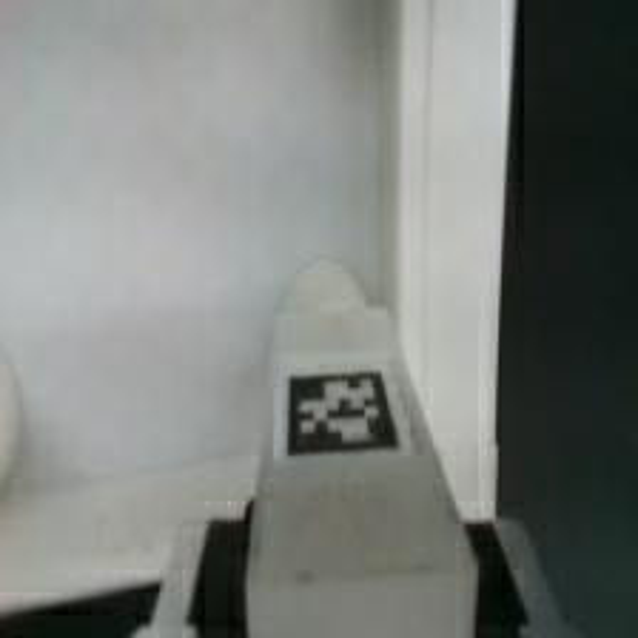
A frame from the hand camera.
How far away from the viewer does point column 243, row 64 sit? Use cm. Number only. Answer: 13.3
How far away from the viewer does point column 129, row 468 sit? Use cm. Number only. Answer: 15.3
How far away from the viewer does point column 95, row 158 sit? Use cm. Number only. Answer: 13.4
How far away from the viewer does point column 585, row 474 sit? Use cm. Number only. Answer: 16.8
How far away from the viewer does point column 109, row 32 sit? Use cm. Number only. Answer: 12.8
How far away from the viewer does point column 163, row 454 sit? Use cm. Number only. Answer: 15.3
